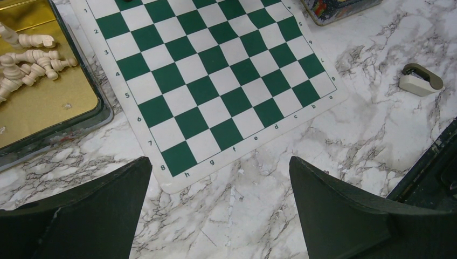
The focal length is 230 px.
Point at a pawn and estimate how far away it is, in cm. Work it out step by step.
Pixel: (43, 61)
Edge pixels: (41, 58), (56, 78)
Apparent size = sqrt((56 - 41)^2 + (78 - 58)^2) = 25 px
Actual size: about 3.0 cm
Distance = focal length * actual size / apparent size = 230 * 3.0 / 25 = 27.6 cm
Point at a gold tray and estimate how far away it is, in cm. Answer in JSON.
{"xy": [42, 104], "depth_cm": 29.9}
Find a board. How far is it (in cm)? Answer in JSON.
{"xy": [222, 75], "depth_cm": 35.7}
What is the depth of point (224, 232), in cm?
30.7
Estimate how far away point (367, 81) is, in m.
0.407
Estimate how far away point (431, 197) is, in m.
0.376
